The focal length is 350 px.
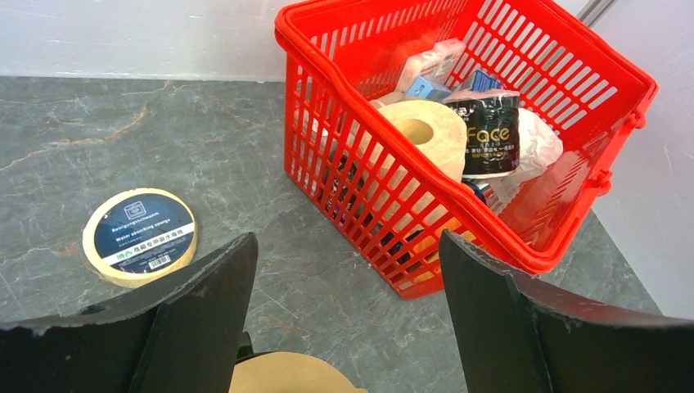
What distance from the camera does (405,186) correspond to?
323mm

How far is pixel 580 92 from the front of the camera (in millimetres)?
551

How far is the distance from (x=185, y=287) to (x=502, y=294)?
80mm

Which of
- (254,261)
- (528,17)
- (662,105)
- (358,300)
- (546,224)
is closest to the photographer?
(254,261)

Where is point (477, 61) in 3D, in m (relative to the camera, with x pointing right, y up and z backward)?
(0.224, 0.243, -0.630)

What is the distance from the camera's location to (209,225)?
444mm

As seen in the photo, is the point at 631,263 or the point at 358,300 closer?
the point at 358,300

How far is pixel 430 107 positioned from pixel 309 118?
133mm

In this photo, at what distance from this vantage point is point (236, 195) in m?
0.477

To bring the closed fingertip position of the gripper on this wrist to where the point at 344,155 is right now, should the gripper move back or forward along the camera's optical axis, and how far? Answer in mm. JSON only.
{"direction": "forward", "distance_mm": 230}

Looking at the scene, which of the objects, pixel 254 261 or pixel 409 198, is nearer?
pixel 254 261

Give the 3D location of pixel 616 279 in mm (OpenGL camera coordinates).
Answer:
(463, -145, -613)

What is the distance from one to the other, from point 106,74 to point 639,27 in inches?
35.32

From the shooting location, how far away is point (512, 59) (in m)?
0.593

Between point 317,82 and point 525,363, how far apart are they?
27.9 cm

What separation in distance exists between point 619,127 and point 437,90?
0.834 feet

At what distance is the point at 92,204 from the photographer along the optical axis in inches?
16.30

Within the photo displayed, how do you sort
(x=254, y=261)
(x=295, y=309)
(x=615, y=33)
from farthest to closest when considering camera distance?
(x=615, y=33) → (x=295, y=309) → (x=254, y=261)

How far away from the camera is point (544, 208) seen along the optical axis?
14.21 inches

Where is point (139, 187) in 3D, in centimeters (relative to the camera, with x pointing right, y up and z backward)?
(-26.8, 1.3, -44.2)

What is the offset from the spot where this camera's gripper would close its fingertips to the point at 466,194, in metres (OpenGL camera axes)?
(0.087, 0.021, -0.117)

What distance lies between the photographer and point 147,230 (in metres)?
0.378

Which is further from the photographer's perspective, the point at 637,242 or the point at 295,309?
the point at 637,242

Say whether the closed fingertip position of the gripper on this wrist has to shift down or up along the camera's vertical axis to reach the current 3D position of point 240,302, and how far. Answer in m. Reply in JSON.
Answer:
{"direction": "down", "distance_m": 0.019}

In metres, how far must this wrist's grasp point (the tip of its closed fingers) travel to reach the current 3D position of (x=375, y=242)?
0.281

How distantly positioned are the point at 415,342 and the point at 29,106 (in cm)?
58.2

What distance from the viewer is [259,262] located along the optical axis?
0.439m
